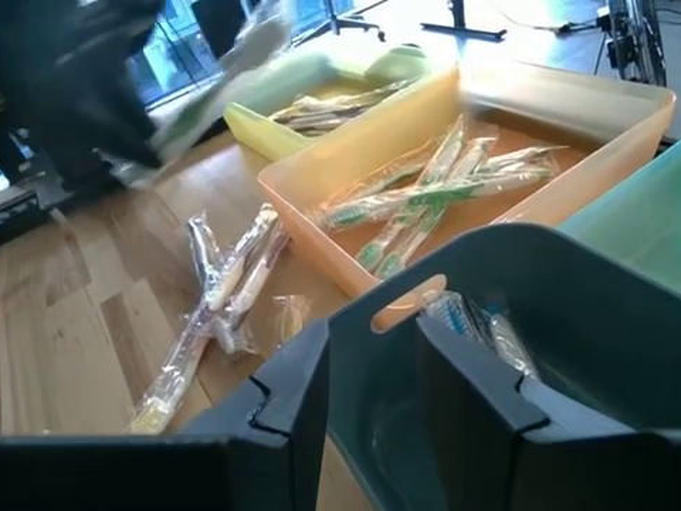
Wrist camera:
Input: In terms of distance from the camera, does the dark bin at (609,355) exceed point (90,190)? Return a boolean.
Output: False
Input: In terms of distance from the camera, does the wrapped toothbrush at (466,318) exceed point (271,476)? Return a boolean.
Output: True
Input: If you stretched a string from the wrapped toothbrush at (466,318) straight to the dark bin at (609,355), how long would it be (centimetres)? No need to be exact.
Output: They're about 7 cm apart.
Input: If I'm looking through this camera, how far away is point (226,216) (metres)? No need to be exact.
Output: Close to 0.46 m.
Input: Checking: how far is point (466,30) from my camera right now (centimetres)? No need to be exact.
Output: 307 cm or so.
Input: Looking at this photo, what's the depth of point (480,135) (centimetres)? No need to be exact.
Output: I'd say 43 cm.
